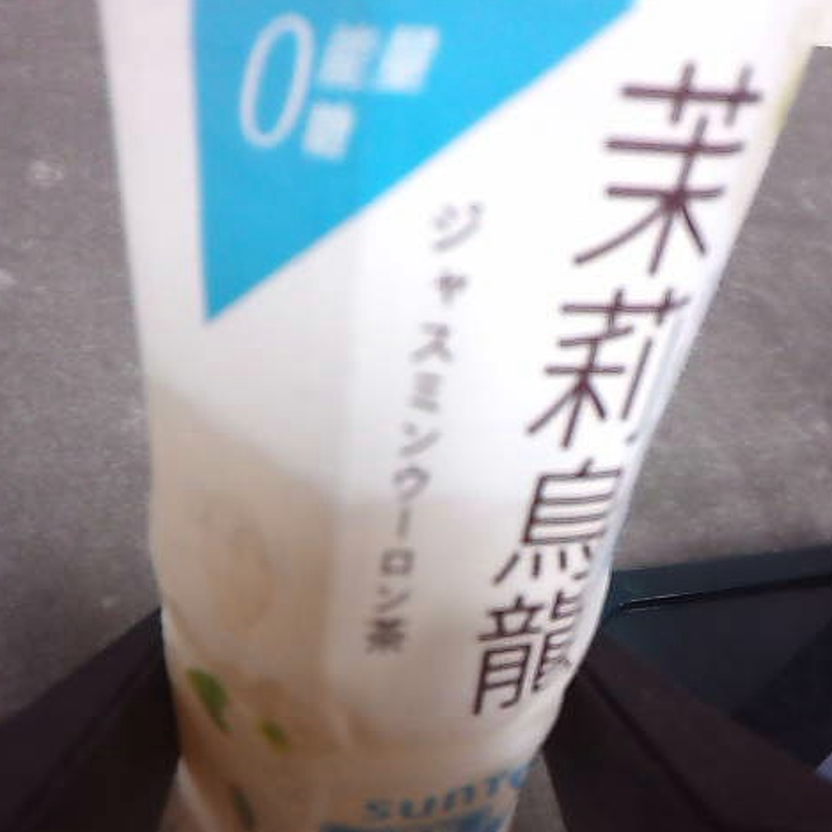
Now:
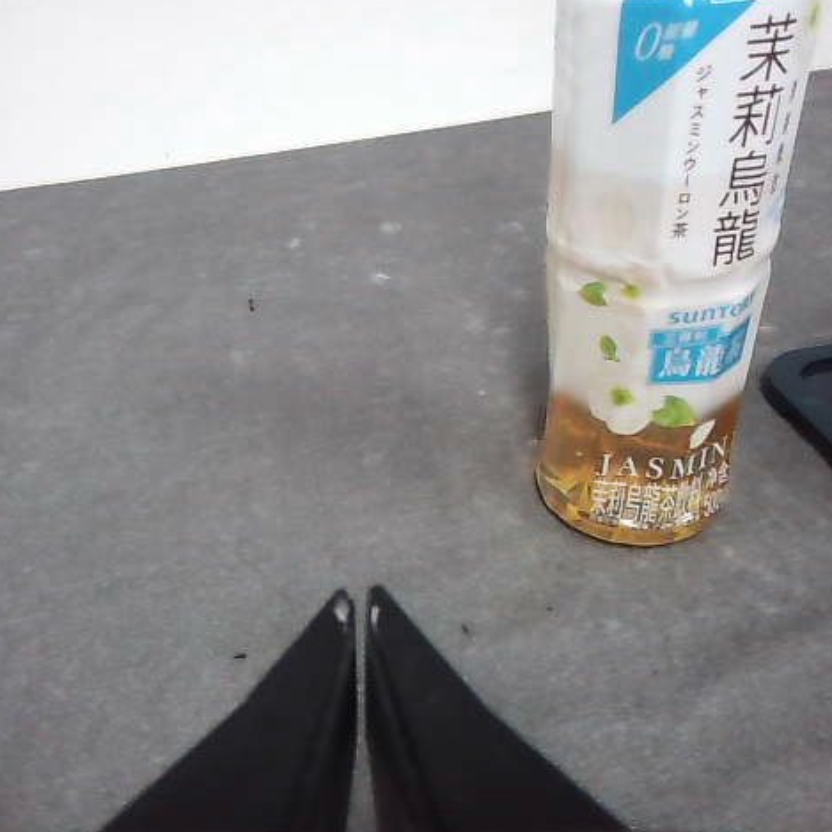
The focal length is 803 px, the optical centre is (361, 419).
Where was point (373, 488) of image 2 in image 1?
out of view
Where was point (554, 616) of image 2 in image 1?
out of view
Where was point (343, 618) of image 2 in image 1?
on the gripper
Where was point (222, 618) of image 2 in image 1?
out of view
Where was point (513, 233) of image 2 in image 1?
hidden
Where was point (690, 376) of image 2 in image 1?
out of view
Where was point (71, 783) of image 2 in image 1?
out of view
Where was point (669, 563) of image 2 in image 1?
out of view
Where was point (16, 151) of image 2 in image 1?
out of view
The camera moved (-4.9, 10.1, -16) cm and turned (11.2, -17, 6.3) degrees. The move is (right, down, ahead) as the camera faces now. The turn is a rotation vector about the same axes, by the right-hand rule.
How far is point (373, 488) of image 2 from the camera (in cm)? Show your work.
Same point in image 1: out of view, so can't triangulate
Depth ≈ 31.6 cm
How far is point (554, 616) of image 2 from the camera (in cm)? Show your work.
Same point in image 1: out of view, so can't triangulate
Depth ≈ 25.6 cm
